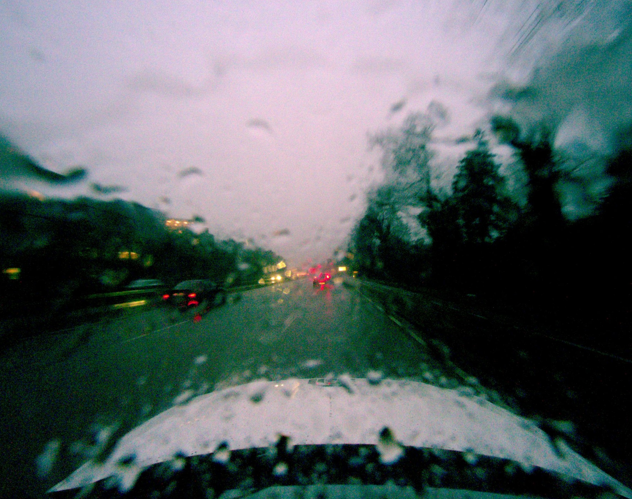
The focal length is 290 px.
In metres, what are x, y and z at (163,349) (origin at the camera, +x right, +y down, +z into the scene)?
(-3.11, 2.04, 5.96)

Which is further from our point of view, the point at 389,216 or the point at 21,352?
the point at 389,216

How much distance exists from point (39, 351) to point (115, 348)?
4.90 feet

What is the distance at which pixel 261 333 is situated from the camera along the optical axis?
6991mm

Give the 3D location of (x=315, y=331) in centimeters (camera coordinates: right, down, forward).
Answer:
(2, 204, 712)

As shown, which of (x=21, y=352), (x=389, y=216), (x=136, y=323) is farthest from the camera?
(x=389, y=216)

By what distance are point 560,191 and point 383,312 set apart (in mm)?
25340

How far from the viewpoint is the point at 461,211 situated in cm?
3127

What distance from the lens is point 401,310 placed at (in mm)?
10339

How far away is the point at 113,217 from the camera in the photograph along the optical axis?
39.9 m

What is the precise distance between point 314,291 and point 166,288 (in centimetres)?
1539

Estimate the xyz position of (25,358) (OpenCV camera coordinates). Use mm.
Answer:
(-5811, 2167, 5911)

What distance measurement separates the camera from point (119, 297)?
13.4 m

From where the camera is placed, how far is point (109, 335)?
781 cm

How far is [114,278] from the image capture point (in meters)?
39.4

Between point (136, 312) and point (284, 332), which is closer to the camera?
point (284, 332)

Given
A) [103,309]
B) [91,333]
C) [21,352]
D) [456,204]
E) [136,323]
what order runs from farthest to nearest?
[456,204]
[103,309]
[136,323]
[91,333]
[21,352]

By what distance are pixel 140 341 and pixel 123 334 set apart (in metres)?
1.32

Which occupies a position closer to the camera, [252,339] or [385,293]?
[252,339]

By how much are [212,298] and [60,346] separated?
8.47 m

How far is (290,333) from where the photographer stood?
6892 millimetres

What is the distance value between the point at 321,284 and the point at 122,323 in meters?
18.0

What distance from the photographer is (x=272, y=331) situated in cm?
736
